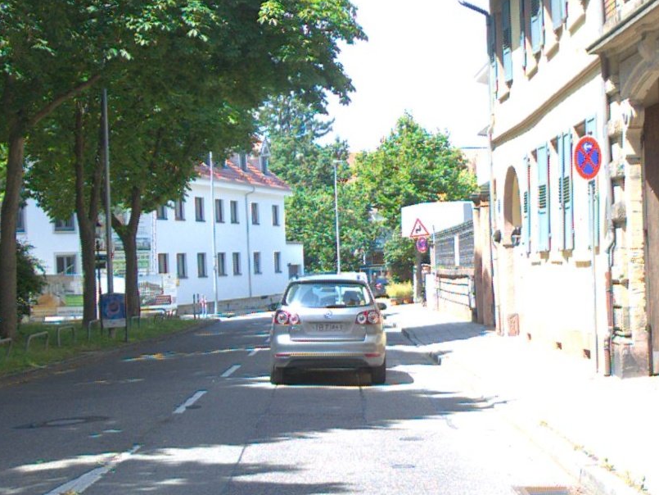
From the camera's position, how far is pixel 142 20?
28928mm

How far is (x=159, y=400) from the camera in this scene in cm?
1800

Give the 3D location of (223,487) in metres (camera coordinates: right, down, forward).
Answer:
(-0.81, 1.74, 10.08)

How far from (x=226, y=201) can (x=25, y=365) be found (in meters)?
49.4

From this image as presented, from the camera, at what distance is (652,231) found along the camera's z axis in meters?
17.3

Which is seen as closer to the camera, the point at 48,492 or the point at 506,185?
the point at 48,492

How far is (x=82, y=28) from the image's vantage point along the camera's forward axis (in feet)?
106

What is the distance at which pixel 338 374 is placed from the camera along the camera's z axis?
62.1 ft

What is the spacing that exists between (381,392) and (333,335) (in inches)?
40.4

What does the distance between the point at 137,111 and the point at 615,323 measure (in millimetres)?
26525

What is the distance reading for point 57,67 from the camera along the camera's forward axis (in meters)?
33.1

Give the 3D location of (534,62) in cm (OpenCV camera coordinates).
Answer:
(408, -348, 2613)

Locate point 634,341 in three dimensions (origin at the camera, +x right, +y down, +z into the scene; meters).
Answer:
(4.03, 1.18, 17.30)

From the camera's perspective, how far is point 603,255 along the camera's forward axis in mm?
18985

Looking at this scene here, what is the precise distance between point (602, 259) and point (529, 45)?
27.6 feet

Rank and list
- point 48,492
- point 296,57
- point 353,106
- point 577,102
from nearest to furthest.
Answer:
point 48,492 → point 577,102 → point 296,57 → point 353,106

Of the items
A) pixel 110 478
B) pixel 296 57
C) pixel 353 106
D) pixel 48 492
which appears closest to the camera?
pixel 48 492

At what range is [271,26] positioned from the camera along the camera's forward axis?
95.4 ft

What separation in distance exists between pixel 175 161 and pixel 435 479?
137ft

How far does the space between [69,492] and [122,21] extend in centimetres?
2024

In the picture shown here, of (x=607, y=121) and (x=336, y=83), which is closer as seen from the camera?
(x=607, y=121)

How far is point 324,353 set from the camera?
18764mm

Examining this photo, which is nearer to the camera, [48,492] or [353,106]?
[48,492]
